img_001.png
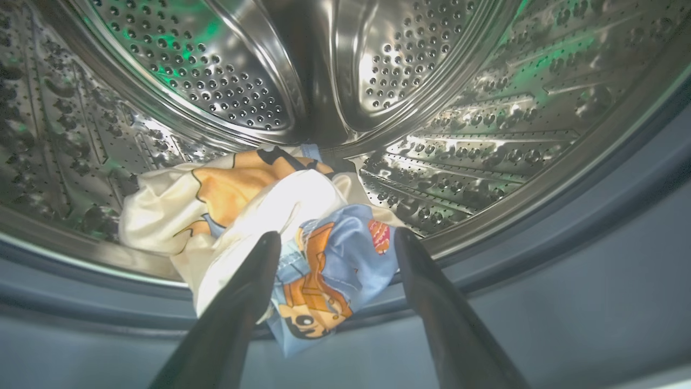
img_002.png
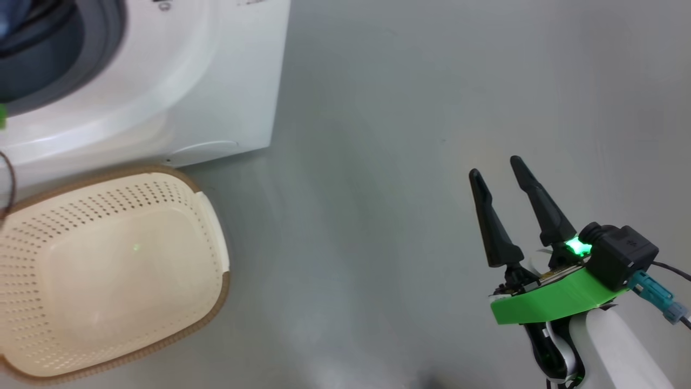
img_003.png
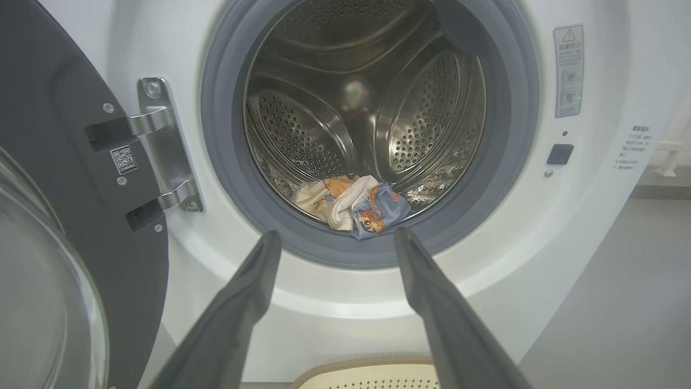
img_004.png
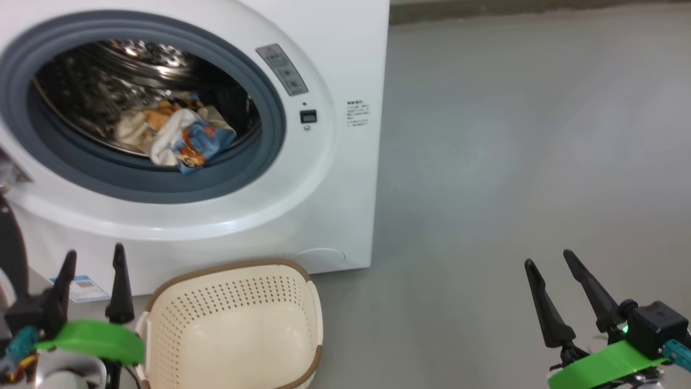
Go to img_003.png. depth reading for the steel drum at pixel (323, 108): 22.4 inches
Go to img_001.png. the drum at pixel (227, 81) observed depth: 13.5 inches
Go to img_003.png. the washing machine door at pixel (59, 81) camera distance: 6.1 inches
